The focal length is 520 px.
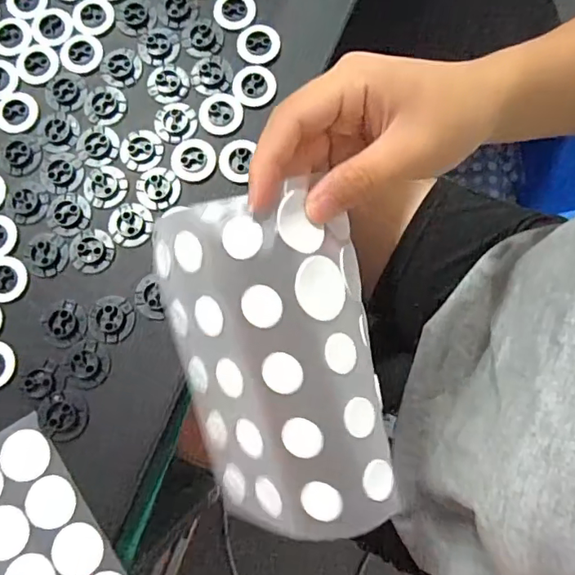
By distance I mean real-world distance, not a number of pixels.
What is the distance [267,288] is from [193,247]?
4.0cm

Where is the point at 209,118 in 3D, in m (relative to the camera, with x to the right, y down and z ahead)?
(-0.051, -0.110, 0.342)

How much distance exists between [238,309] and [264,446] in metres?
0.068

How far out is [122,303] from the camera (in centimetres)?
31.9

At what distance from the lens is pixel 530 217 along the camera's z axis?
1.733ft

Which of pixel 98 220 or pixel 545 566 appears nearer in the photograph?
pixel 545 566

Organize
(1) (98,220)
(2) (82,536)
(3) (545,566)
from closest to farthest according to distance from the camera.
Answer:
(3) (545,566)
(2) (82,536)
(1) (98,220)

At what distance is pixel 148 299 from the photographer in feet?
1.048

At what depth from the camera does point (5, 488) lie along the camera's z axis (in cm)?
29.8

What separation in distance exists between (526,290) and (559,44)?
13.9 cm

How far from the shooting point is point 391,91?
22.0 centimetres

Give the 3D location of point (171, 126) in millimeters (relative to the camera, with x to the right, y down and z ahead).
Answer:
(-75, -105, 342)

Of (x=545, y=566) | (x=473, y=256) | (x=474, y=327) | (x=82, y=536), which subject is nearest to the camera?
(x=545, y=566)

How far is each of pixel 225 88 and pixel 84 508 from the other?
273 mm

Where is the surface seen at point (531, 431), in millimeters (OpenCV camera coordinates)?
(120, 71, 257)

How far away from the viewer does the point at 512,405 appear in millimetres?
283

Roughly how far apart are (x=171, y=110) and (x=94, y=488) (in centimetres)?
23.7

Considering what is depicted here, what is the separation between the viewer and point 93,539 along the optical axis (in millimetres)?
294

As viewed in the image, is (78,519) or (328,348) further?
(78,519)

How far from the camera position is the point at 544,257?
1.020 feet

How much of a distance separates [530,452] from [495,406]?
5.5 cm

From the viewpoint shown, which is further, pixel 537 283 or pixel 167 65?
pixel 167 65

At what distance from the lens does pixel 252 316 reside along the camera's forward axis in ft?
0.747
